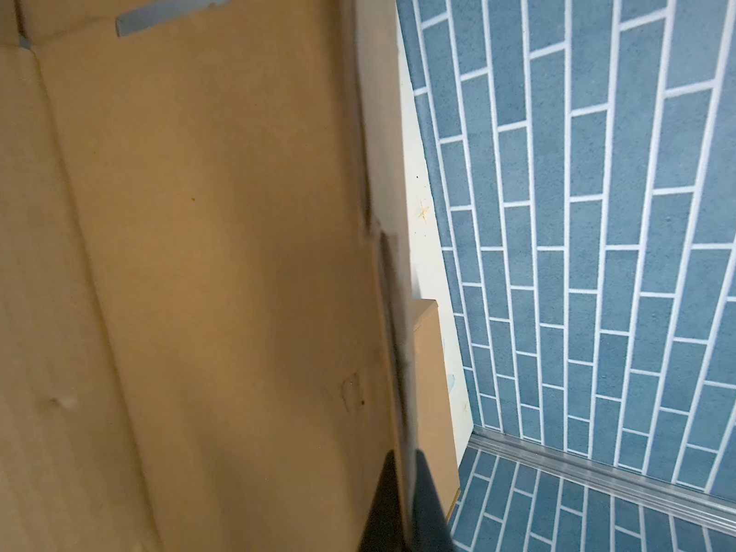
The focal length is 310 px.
camera to the spot at pixel <428, 59> distance pls
[cm] 40.4 centimetres.
camera to the spot at pixel <507, 250> distance pls
[cm] 45.0 centimetres.
camera to the spot at pixel <689, 239> distance pls
[cm] 31.9 centimetres.
camera to the spot at pixel <531, 42> distance pls
[cm] 33.3 centimetres.
camera to the spot at pixel <658, 374> distance pls
[cm] 40.1 centimetres.
